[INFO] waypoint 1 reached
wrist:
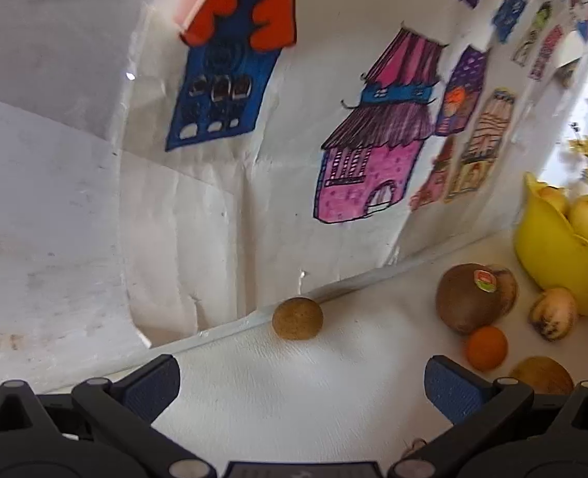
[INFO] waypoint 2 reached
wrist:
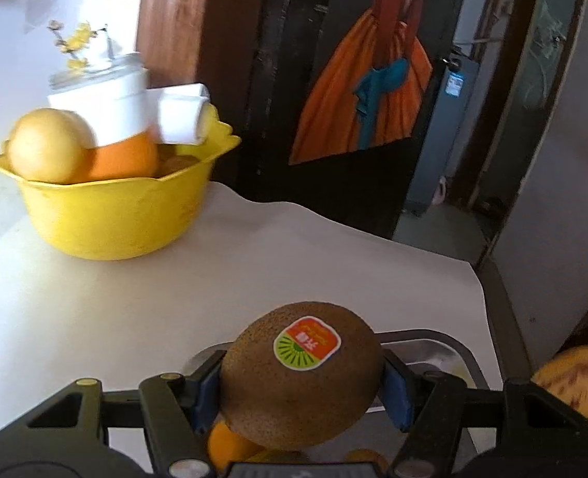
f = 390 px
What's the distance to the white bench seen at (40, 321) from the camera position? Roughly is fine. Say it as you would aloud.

Twenty-four centimetres.

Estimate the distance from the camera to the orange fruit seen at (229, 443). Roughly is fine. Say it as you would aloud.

Seventeen centimetres.

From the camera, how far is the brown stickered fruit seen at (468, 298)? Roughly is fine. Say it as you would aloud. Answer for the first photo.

Twenty-seven centimetres.

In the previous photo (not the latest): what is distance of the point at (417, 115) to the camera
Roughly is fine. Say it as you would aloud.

Twenty centimetres.

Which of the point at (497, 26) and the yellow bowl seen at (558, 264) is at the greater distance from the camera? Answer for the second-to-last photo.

The yellow bowl seen at (558, 264).

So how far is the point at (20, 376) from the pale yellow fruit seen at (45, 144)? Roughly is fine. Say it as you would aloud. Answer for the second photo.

Fifteen centimetres.

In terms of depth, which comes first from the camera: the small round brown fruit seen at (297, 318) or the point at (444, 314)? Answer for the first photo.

The small round brown fruit seen at (297, 318).

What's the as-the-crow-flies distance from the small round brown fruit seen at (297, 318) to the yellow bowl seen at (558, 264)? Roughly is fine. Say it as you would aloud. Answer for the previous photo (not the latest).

Thirty-two centimetres.

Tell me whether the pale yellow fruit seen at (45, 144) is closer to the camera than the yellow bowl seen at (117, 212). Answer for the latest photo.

Yes.

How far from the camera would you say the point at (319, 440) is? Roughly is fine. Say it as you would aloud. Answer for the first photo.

Eighteen centimetres.

